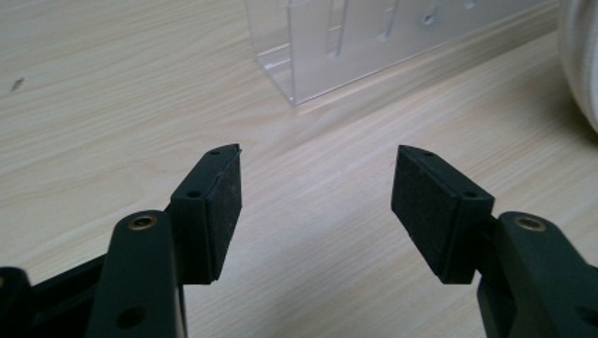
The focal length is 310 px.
camera depth of point [253, 124]	7.8 inches
point [291, 199] depth	6.5 inches
point [189, 235] z distance from camera	3.0 inches
